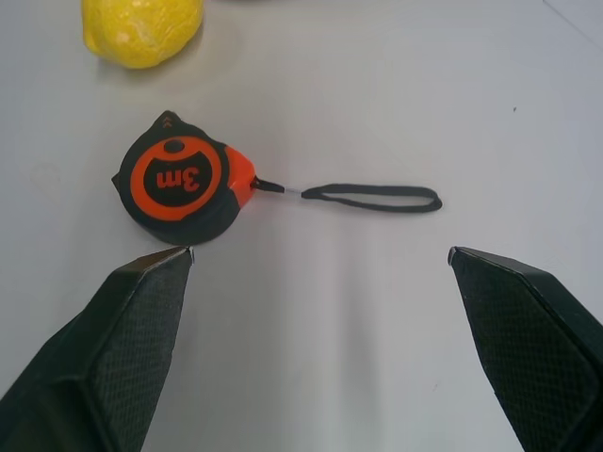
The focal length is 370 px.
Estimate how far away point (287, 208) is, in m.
0.201
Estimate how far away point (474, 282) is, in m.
0.090
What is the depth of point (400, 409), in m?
0.161
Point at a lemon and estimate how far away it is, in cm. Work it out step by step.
Pixel: (141, 31)
Edge pixels: (83, 34), (195, 34)
Size in the image = 195 - 83 = 112 px
True size ≈ 5.9 cm
Distance = focal length · true size / size in the image = 370 · 5.9 / 112 = 19.5 cm
